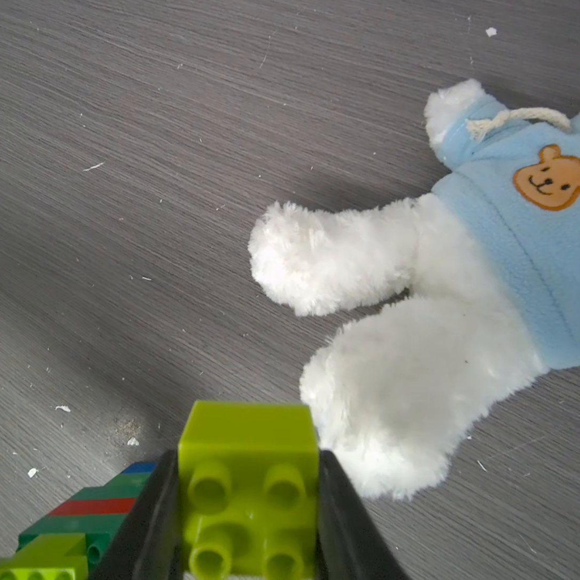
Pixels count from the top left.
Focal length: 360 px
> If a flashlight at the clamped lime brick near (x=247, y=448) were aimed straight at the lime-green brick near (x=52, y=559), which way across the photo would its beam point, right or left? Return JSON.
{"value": "left"}
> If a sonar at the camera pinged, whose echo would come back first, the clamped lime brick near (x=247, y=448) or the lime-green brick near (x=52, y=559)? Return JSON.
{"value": "the clamped lime brick"}
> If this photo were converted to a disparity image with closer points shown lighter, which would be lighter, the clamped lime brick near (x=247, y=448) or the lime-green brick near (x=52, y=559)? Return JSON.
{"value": "the clamped lime brick"}
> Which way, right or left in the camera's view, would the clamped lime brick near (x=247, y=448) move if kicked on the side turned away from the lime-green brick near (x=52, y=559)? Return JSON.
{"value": "left"}
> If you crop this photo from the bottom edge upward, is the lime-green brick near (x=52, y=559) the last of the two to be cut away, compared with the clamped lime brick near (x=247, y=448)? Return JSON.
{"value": "no"}
